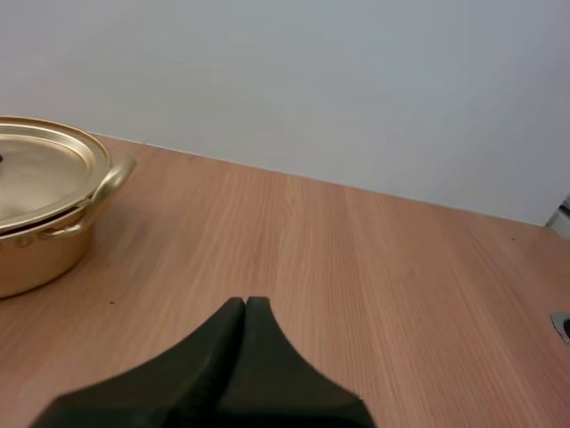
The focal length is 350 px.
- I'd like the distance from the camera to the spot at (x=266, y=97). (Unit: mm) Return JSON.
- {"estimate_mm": 437}
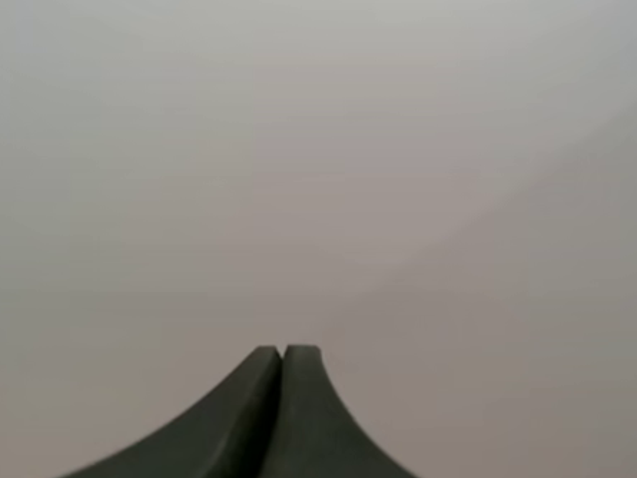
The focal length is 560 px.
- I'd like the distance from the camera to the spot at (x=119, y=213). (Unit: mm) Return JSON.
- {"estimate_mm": 503}
